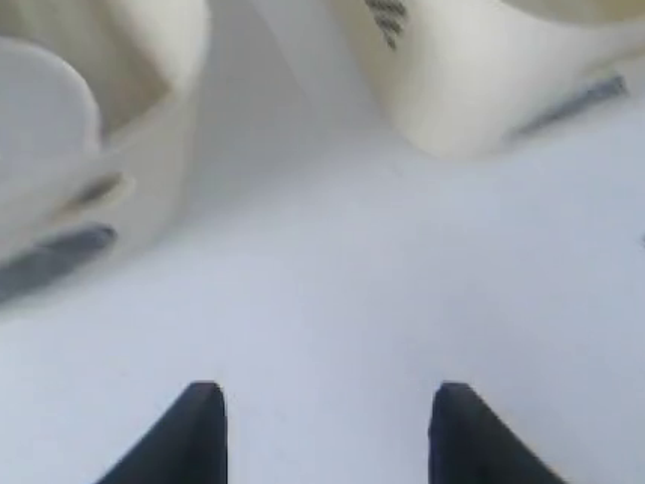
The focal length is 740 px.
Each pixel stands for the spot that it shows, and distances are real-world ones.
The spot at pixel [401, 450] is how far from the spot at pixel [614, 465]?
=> Around 10.7 centimetres.
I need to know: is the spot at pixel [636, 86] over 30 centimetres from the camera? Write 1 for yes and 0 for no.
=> 1
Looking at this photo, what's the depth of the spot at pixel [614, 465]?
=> Around 37.1 centimetres.
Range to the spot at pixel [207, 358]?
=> Around 36.4 centimetres.
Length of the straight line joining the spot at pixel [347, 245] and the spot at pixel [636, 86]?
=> Around 21.0 centimetres.
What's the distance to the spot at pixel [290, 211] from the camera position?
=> Around 39.6 centimetres.
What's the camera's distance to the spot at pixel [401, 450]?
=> Around 36.0 centimetres.
